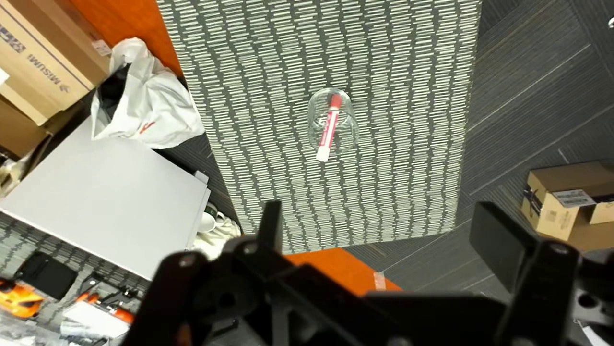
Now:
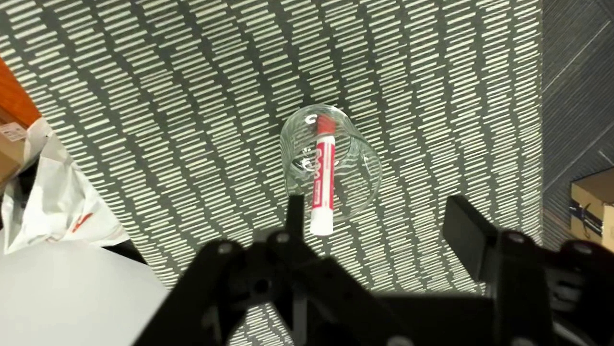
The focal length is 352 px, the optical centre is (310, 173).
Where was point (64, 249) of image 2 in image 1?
[127, 145]
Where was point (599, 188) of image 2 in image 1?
[547, 178]
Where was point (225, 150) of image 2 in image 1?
[276, 104]
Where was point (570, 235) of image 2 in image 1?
[519, 212]
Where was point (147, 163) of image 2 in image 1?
[231, 102]
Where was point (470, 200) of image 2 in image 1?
[415, 161]
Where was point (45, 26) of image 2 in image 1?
[197, 22]
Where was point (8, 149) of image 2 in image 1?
[100, 62]
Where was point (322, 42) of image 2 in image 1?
[342, 54]
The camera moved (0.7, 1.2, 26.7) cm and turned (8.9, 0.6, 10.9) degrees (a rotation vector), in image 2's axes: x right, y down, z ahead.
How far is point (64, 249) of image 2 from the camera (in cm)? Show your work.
In image 1: (127, 145)
Lens distortion: small
Without the rotation = (127, 145) rotated by (-8.9, -0.6, -10.9) degrees = (124, 235)
Disparity in x = 124 - 64 = 60 px
Pixels from centre = 124 - 310 = -186 px
Depth = (focal length × move right - pixels from centre × move ahead) / disparity = (352 × 0.7 - (-186) × 26.7) / 60 = (246.4 - (-4966.2)) / 60 = 5212.6 / 60 = 86.9 cm
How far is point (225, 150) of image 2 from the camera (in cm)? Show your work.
In image 1: (276, 104)
Lens distortion: small
Without the rotation = (276, 104) rotated by (-8.9, -0.6, -10.9) degrees = (266, 167)
Disparity in x = 266 - 225 = 41 px
Pixels from centre = 266 - 310 = -44 px
Depth = (focal length × move right - pixels from centre × move ahead) / disparity = (352 × 0.7 - (-44) × 26.7) / 41 = (246.4 - (-1174.8)) / 41 = 1421.2 / 41 = 34.7 cm
